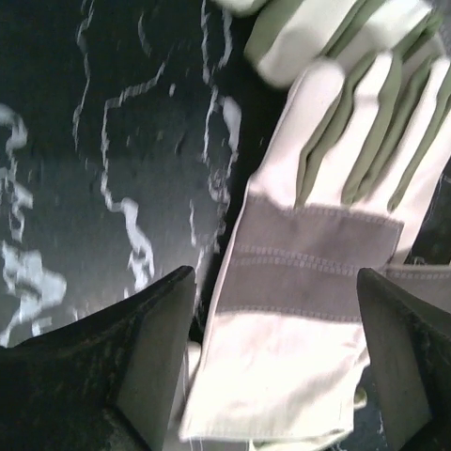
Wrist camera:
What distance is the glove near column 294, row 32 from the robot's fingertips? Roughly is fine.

About 11 centimetres.

